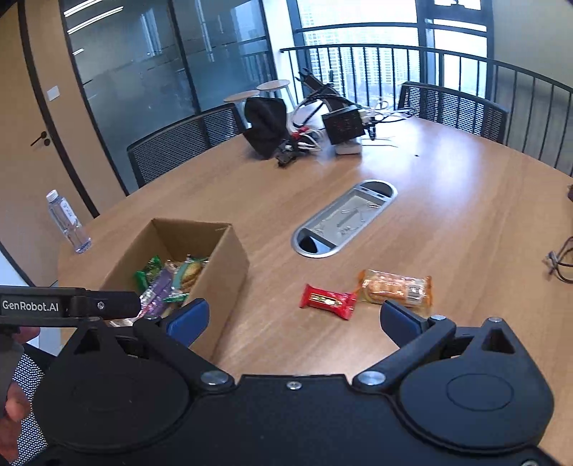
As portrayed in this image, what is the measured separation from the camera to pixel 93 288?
0.43 m

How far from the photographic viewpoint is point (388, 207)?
1.573ft

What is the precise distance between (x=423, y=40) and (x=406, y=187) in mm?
1554

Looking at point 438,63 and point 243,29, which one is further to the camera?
point 243,29

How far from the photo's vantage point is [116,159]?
1.66 meters

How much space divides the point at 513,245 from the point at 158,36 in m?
2.33

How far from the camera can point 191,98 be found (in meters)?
1.85

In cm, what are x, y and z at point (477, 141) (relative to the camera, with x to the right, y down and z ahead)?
(56.9, -29.7, 64.3)

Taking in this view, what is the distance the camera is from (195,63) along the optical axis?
1716 millimetres

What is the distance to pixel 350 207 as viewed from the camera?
19.56 inches

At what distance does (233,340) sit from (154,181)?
2.060ft

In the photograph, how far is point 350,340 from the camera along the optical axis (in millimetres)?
306

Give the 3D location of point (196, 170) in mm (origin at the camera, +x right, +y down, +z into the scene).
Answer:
(-284, -195, 736)

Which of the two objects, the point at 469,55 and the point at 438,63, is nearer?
the point at 469,55

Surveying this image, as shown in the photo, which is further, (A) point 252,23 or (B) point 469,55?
(A) point 252,23

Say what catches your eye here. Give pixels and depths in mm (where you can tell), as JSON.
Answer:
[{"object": "water bottle", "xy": [67, 222]}, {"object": "open cardboard box", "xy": [229, 265], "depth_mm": 338}, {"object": "charger", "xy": [344, 125], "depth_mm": 581}, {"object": "silver cable hatch", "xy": [344, 219]}, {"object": "red candy bar", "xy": [328, 300], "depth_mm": 337}, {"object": "orange cracker pack", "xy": [395, 288], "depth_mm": 320}]

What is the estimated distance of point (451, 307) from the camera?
0.31 m

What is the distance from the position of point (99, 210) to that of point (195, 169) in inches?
61.16
